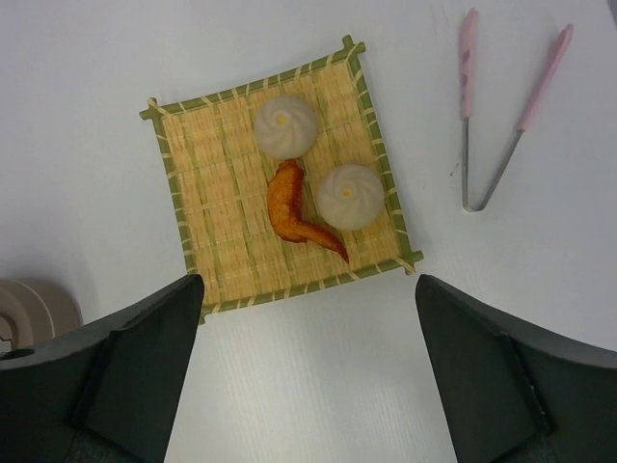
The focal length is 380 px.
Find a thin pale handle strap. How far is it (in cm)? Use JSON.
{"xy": [557, 48], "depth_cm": 33.7}
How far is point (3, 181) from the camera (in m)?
0.409
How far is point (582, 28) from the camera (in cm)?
34.1
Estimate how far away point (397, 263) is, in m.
0.324
